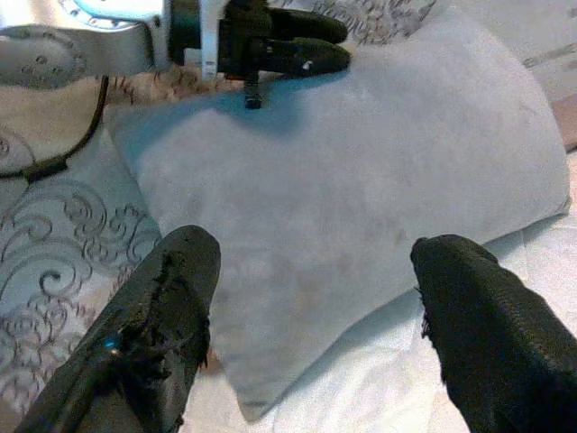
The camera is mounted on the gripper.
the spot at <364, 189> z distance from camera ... 0.27 m
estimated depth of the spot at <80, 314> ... 0.28 m
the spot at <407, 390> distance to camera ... 0.26 m
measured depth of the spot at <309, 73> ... 0.28 m
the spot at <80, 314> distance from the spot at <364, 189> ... 0.24 m
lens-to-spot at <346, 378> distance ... 0.28 m
